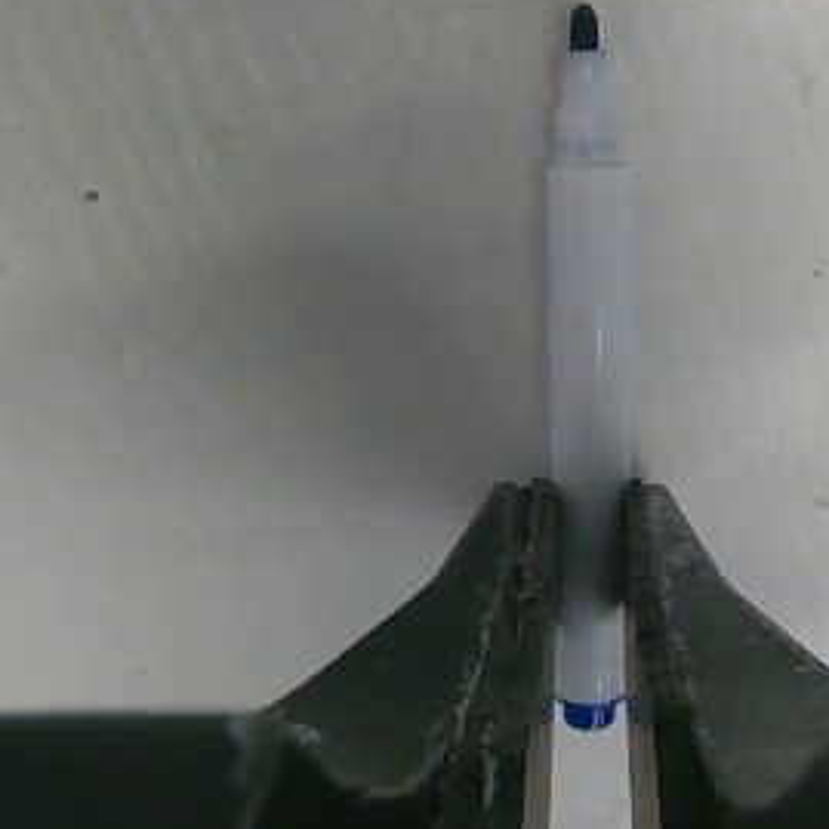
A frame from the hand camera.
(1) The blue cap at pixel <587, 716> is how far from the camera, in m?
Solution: 0.160 meters, roughly.
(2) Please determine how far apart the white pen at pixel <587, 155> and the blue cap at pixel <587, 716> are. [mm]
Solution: Somewhere around 74 millimeters.
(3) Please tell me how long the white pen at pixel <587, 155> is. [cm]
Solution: It's about 9.1 centimeters long.
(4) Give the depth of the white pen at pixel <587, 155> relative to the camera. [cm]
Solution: Depth: 13.7 centimeters.
